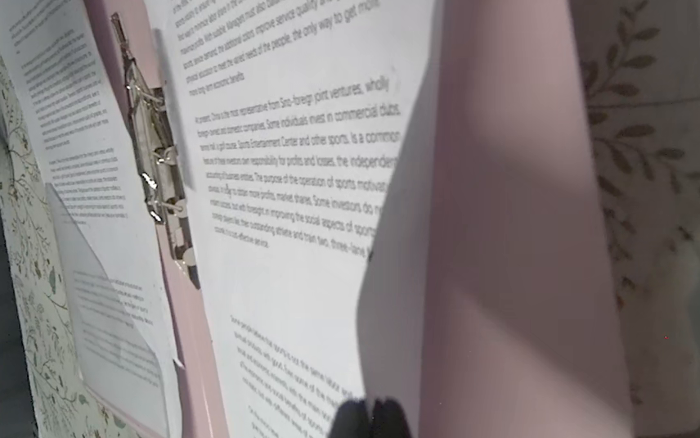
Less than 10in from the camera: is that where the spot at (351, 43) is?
yes

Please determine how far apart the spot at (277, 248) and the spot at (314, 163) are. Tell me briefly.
1.8in

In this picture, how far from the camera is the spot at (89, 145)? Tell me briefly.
It's about 14.4in away.

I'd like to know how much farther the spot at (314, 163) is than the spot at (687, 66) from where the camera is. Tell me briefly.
By about 2.7in.

